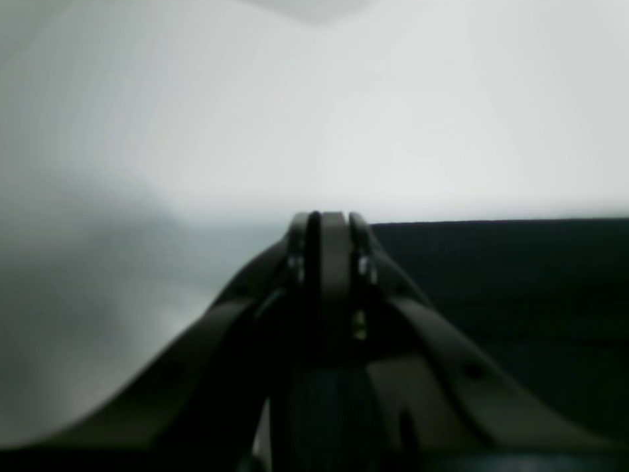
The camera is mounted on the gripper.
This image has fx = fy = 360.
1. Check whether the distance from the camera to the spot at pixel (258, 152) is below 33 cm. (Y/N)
Y
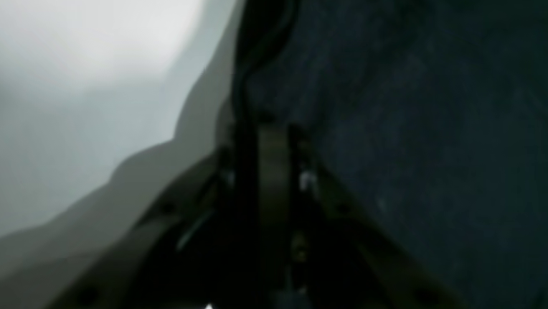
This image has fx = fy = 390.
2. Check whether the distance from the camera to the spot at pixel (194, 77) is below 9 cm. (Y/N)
N
